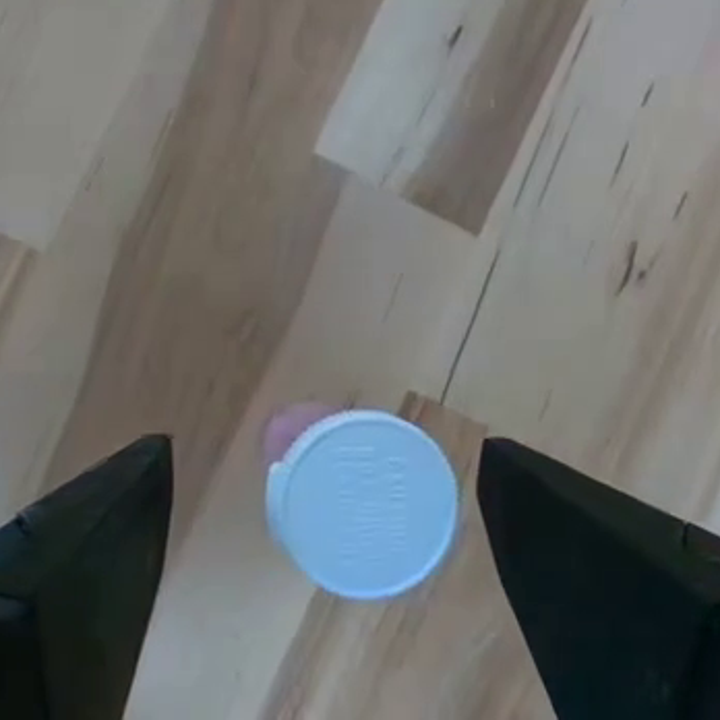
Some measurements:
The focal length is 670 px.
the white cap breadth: 2.7 cm
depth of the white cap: 9.5 cm
